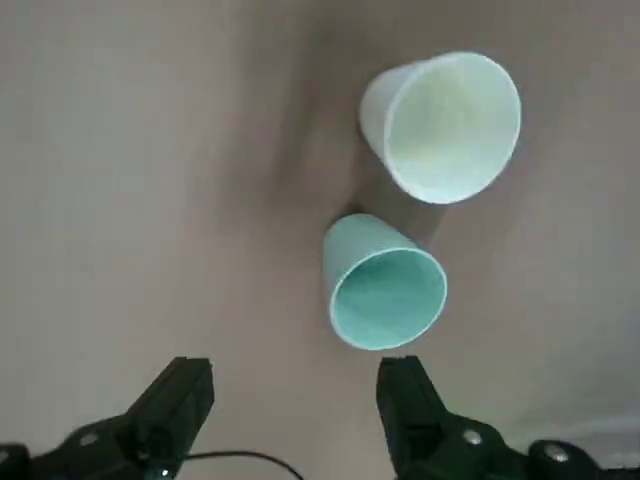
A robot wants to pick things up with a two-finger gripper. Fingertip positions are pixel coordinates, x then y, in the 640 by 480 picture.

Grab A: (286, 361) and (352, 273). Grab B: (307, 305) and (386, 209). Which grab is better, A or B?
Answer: B

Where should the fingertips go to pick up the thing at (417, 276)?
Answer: [[321, 312], [432, 245]]

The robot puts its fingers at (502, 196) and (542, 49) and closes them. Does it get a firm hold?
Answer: No

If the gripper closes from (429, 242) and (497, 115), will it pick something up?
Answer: No

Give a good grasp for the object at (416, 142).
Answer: [[401, 197], [466, 46]]

